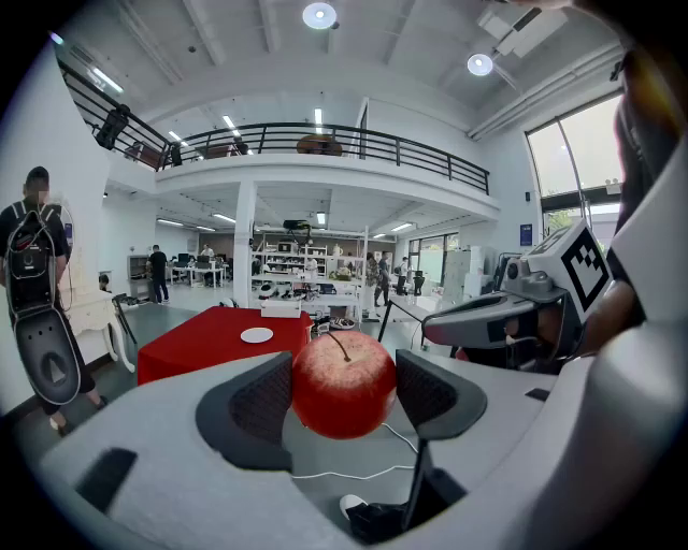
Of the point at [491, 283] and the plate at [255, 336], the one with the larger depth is the point at [491, 283].
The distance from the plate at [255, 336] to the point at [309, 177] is 8.3 feet.
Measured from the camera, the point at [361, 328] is 8.8 feet away.
